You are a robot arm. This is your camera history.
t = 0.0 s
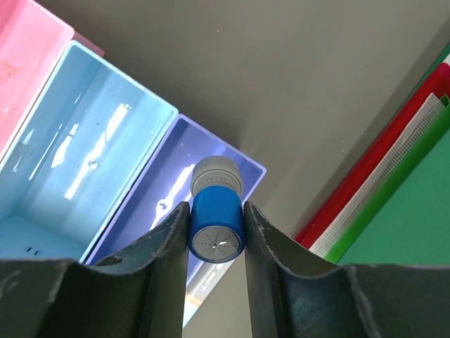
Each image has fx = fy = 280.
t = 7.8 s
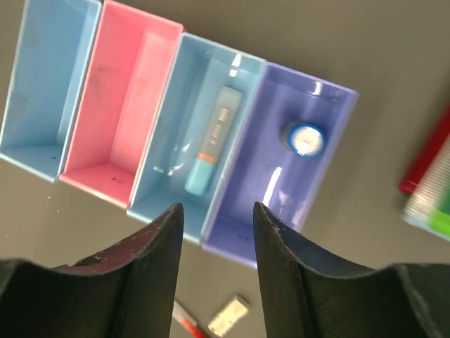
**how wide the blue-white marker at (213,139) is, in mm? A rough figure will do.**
About 23 millimeters across.

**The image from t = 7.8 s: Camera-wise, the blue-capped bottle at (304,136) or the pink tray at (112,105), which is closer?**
Pretty sure it's the blue-capped bottle.

